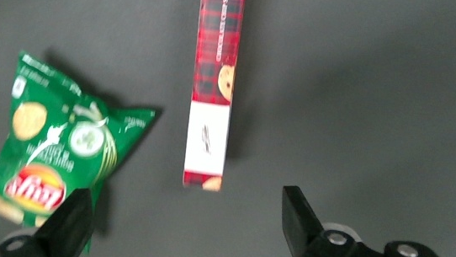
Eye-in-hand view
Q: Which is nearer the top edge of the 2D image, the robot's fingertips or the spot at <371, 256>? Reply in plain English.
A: The robot's fingertips are closer to the top edge than the spot at <371, 256>.
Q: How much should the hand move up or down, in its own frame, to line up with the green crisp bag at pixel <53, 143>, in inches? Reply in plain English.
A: For the arm to point straight at the green crisp bag at pixel <53, 143>, its up/down shift in the gripper frame is 1.7 inches down.
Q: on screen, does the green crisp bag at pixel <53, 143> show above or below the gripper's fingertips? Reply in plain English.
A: In the picture, the green crisp bag at pixel <53, 143> is above the gripper's fingertips.
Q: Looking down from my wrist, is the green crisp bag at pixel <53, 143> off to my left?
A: Yep
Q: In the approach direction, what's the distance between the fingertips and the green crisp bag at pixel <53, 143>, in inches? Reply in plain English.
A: Along where the gripper points, the separation between its tips and the green crisp bag at pixel <53, 143> is 7.3 inches.
